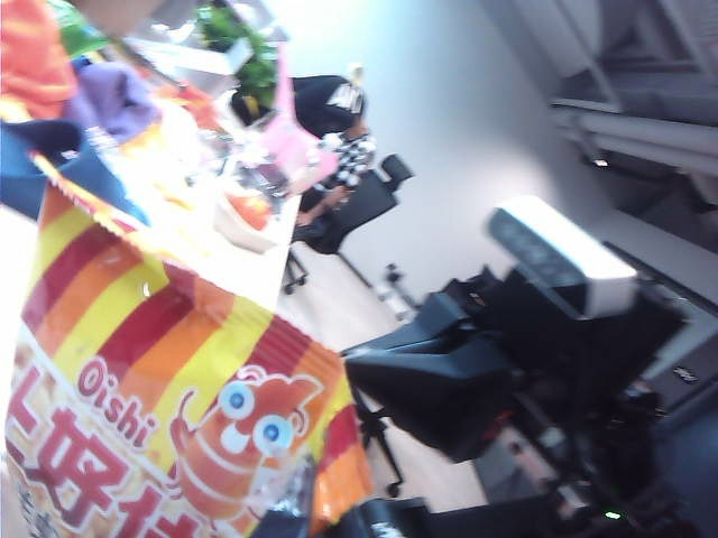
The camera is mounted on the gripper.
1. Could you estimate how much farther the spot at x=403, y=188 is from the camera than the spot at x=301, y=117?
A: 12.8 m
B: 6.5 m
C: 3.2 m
C
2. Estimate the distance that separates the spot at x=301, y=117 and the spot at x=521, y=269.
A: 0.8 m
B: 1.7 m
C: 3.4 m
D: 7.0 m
B
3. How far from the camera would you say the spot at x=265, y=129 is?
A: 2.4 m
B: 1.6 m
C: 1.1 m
C
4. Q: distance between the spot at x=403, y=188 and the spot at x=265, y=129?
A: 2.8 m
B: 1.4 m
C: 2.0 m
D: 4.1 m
D
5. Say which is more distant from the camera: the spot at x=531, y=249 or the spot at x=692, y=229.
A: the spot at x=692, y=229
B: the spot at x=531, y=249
A
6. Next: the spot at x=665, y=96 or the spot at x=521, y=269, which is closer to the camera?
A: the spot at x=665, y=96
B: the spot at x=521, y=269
B
